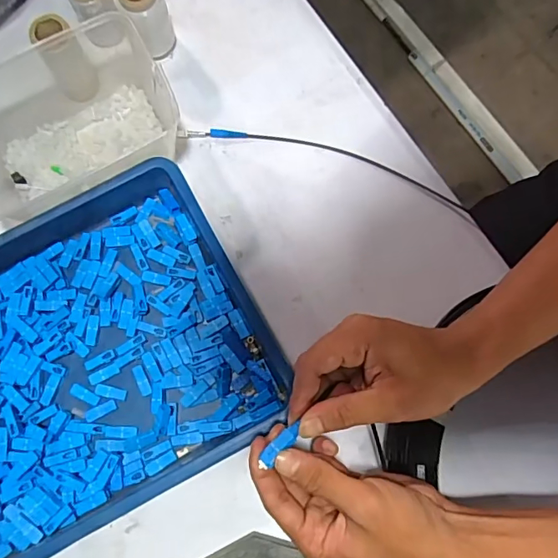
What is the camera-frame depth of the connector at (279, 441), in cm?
30.1
